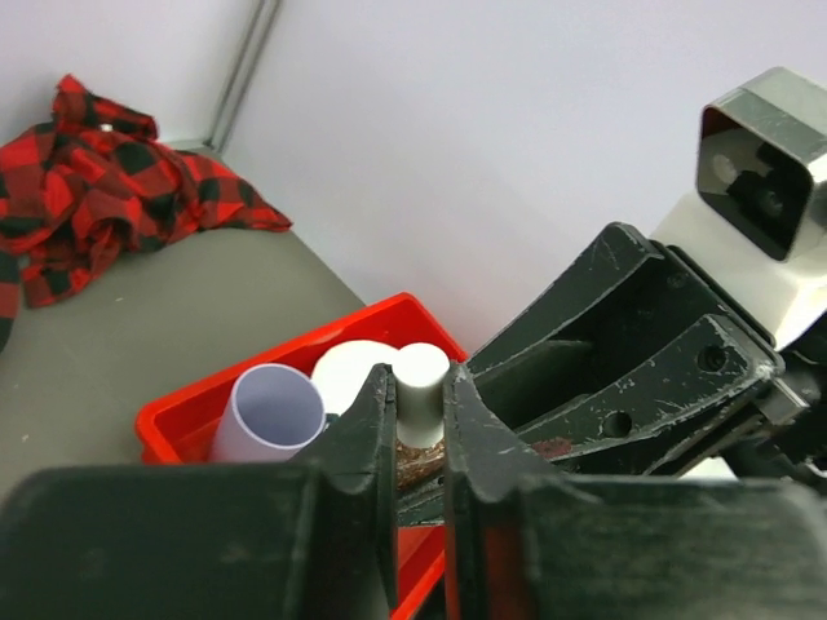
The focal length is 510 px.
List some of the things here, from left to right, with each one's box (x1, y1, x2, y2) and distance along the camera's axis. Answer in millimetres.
1. red black plaid shirt: [0, 76, 291, 349]; 548 mm
2. red plastic bin: [136, 293, 466, 620]; 490 mm
3. light purple cup: [209, 364, 326, 462]; 504 mm

